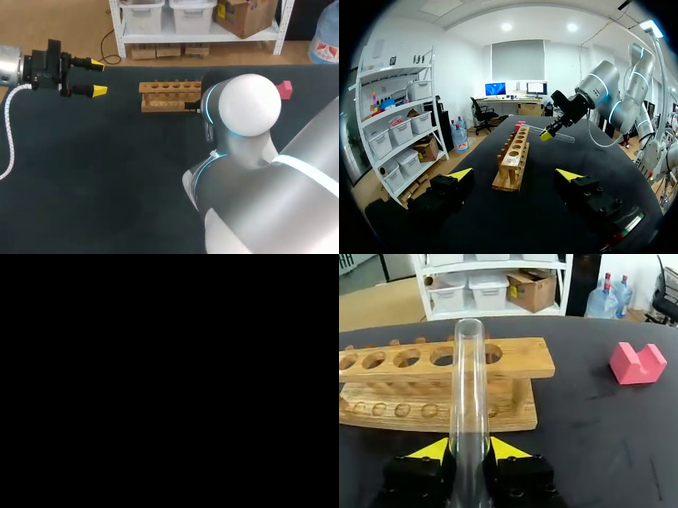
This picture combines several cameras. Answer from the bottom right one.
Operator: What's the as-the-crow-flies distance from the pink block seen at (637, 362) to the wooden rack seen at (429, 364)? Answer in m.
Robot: Around 0.232 m, point to point.
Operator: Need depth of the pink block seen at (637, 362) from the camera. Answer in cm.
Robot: That's 20.5 cm.
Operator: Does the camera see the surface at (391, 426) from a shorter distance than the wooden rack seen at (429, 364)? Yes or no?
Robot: no
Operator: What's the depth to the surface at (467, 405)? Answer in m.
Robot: Close to 0.101 m.
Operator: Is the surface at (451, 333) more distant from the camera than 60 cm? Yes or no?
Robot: no
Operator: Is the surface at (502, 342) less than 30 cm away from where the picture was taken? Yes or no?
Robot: yes
